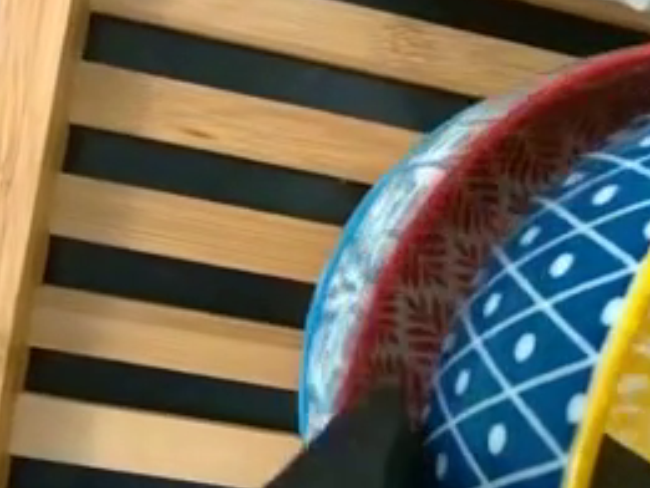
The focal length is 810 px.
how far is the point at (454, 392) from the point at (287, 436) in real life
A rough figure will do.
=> ~5 inches
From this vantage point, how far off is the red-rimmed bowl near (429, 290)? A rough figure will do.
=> ~4 inches
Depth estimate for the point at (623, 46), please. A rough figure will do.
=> ~8 inches
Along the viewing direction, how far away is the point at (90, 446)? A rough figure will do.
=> ~8 inches
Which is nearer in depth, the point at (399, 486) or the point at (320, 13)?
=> The point at (399, 486)
